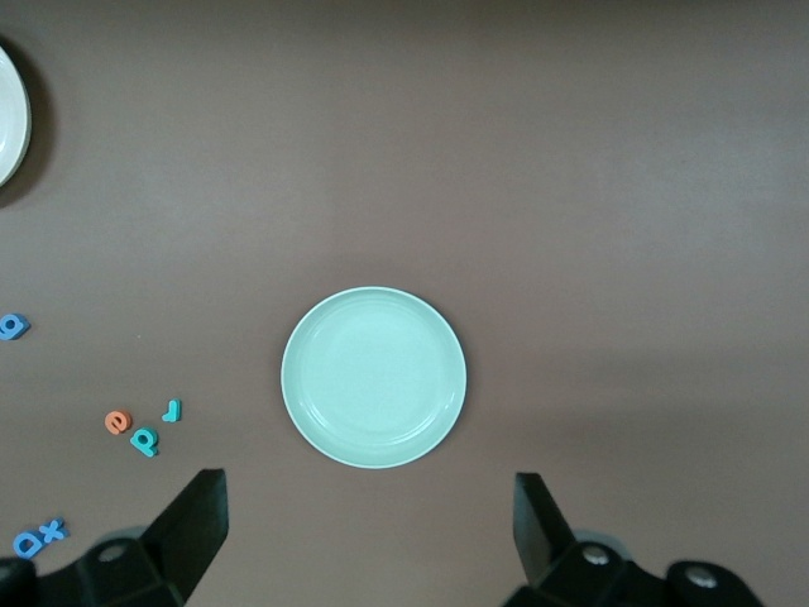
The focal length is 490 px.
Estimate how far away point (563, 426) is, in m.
0.55
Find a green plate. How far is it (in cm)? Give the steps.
Pixel: (372, 367)
Edge pixels: (282, 377), (465, 377)
Size in pixels = 465 - 282 = 183 px
Physical size ≈ 19.8 cm
Depth = focal length * physical size / size in pixels = 490 * 19.8 / 183 = 53.0 cm
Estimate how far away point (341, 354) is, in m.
0.54
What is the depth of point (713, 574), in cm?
9.4
